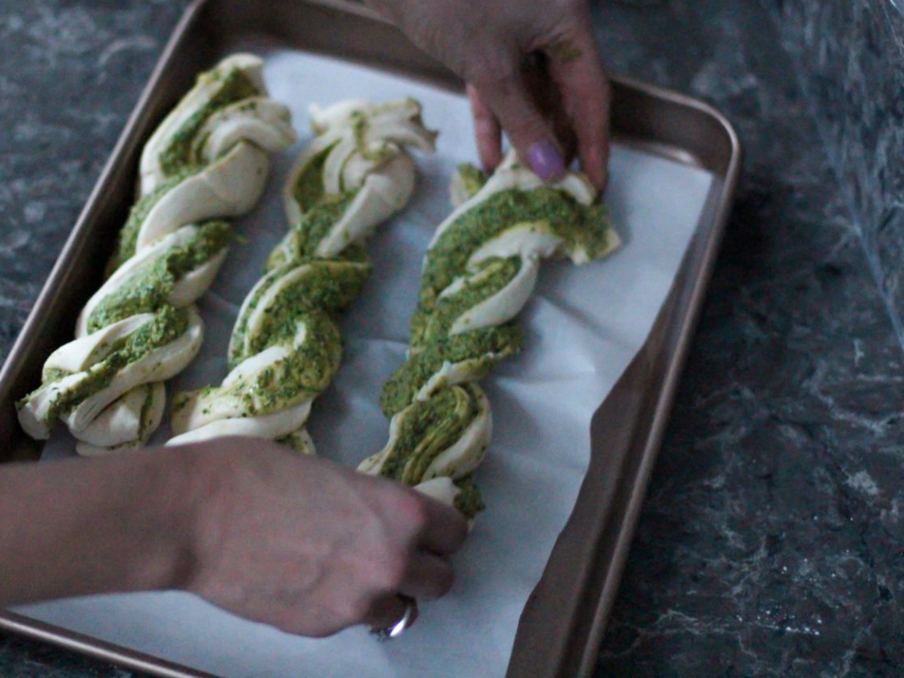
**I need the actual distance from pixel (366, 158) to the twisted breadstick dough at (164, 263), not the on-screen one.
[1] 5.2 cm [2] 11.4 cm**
2

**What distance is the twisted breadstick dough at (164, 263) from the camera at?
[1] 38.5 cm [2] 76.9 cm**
2

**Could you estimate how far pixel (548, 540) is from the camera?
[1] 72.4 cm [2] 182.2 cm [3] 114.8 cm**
1

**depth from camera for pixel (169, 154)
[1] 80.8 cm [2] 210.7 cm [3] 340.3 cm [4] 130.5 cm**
1

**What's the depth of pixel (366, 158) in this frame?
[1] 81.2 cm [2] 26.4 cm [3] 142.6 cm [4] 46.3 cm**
1

